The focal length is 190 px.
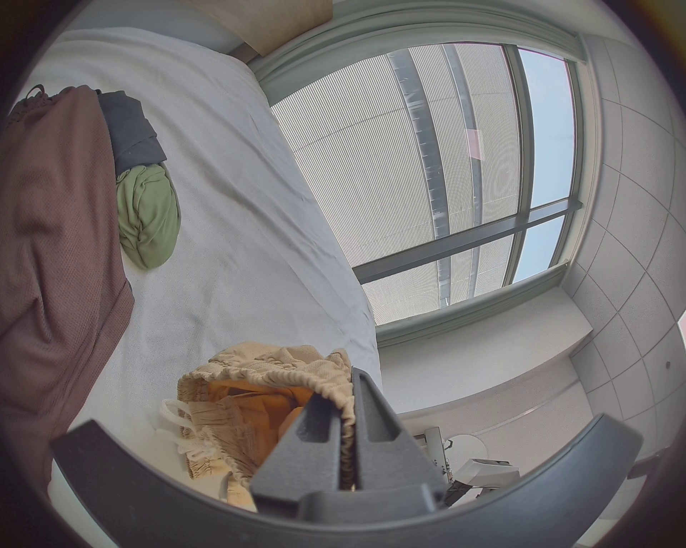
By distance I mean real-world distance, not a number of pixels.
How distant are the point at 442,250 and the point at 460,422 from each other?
84.38 inches

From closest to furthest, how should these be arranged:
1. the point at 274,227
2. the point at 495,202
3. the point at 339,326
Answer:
the point at 274,227
the point at 339,326
the point at 495,202

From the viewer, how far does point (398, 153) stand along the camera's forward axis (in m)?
1.01

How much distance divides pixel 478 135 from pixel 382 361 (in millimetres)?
2332

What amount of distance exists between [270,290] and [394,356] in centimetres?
203.9

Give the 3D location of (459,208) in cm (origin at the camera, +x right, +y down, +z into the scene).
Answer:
(91.7, -52.2, 126.5)

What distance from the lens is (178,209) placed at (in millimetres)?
195

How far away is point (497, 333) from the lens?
1709 mm

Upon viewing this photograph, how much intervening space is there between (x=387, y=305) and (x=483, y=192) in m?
1.32

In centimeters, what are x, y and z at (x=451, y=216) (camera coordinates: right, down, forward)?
(86.1, -46.5, 130.9)

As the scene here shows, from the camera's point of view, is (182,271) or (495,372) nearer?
(182,271)

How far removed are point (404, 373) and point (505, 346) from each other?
1204 millimetres

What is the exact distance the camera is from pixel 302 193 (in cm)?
81.5

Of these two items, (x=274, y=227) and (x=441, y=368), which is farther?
(x=441, y=368)

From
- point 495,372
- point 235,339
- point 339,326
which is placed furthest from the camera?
point 495,372

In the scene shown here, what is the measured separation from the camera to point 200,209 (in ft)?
0.86

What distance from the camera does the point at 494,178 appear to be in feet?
3.56

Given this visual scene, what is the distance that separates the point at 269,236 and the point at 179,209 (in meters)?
0.26

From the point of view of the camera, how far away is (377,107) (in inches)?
32.36

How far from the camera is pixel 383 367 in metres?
1.99

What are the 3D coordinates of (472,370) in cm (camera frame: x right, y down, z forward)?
(138.9, 102.7, 158.6)

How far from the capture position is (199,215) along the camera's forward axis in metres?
0.26

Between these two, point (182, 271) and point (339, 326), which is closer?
point (182, 271)
